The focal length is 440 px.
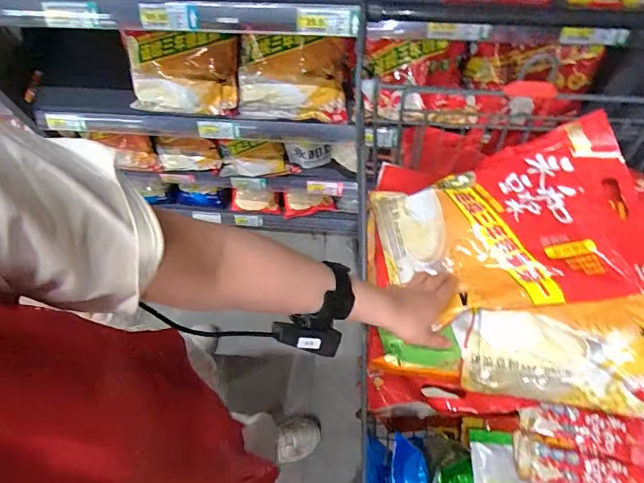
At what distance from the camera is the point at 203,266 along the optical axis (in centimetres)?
36.2

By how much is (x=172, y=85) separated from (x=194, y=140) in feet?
0.759

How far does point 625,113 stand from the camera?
0.616 m

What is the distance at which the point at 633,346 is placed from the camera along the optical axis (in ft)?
1.853

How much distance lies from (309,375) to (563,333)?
0.995 metres

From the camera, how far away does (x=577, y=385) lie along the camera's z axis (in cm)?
57.1

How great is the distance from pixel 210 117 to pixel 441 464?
2.652ft

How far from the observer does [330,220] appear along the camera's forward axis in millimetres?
1461

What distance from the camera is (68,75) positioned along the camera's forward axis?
3.569ft

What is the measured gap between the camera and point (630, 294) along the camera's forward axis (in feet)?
1.903

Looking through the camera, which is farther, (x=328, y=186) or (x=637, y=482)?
(x=328, y=186)

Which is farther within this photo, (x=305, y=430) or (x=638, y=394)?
(x=305, y=430)

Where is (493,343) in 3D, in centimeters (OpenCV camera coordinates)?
(23.3, 14.0, 60.6)

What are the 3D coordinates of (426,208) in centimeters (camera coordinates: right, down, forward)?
(16.1, -5.1, 68.6)

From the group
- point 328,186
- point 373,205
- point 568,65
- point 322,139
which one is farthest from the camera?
point 328,186

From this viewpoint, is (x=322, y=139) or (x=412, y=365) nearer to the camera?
(x=412, y=365)

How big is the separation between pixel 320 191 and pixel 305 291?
83.0 centimetres

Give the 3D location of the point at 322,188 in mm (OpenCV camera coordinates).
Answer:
(1, -147, 1223)

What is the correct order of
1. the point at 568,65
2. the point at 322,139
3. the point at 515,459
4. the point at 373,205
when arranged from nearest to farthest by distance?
the point at 515,459
the point at 373,205
the point at 568,65
the point at 322,139

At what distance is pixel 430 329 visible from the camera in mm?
542

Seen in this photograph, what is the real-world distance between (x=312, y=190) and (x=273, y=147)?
0.548 feet

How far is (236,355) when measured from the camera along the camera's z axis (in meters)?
1.422

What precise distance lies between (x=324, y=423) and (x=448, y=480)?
0.861 m
